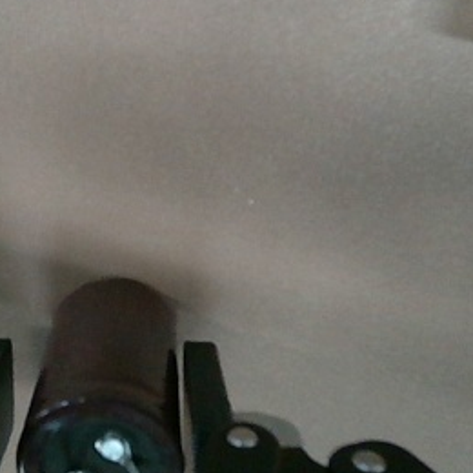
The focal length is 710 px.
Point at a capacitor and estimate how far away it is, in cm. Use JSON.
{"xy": [99, 459], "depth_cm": 12.4}
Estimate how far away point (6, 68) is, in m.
0.15
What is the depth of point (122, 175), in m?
0.15
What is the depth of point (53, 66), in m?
0.15
